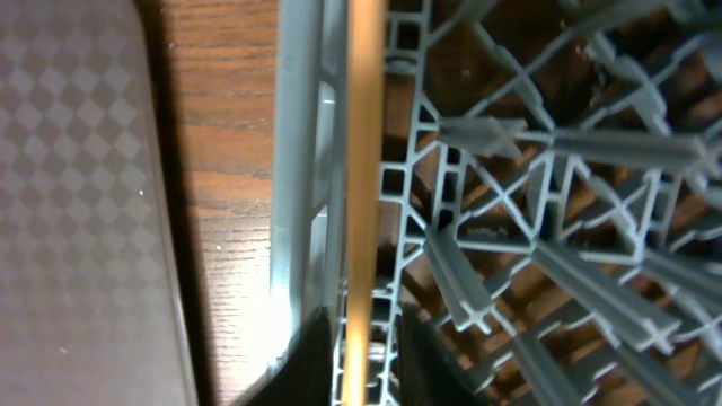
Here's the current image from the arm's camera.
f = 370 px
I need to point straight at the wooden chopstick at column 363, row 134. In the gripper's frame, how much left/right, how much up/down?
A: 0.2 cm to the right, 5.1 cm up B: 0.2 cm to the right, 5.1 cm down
A
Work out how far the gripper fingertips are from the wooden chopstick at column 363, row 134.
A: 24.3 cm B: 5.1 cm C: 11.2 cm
B
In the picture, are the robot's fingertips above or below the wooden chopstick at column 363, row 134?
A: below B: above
A
